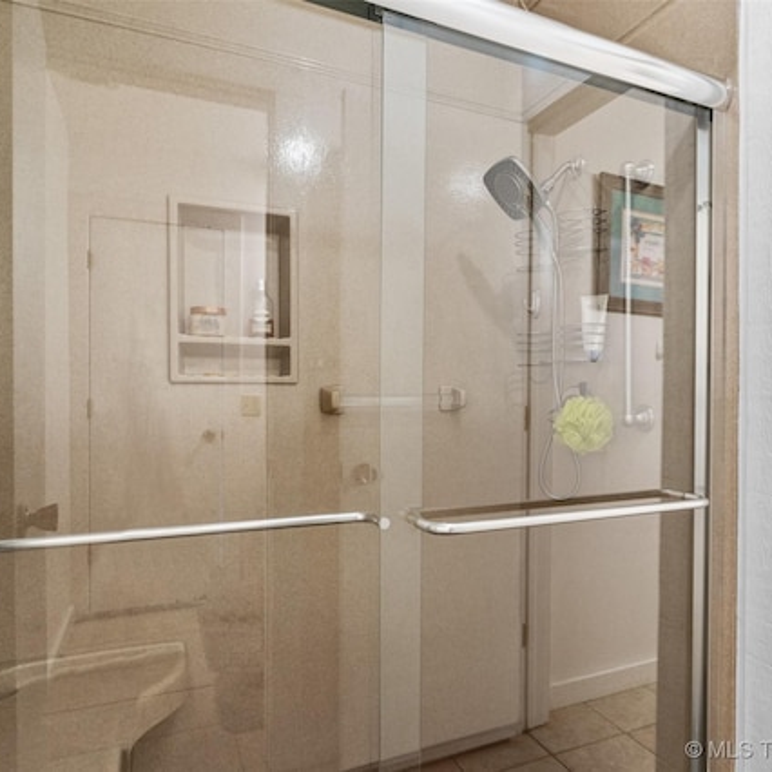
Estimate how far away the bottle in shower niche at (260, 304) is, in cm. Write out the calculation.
Edges: (262, 278), (262, 338)
Real span ~ 14.2 cm
Apparent span = 338 - 278 = 60 px
Focal length ~ 580 px
Depth = focal length * real span / apparent span = 580 * 14.2 / 60 = 137.3 cm
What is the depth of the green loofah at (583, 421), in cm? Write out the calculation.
Edges: (552, 425), (614, 425)
Real span ~ 12.8 cm
Apparent span = 614 - 552 = 62 px
Depth = focal length * real span / apparent span = 580 * 12.8 / 62 = 119.7 cm
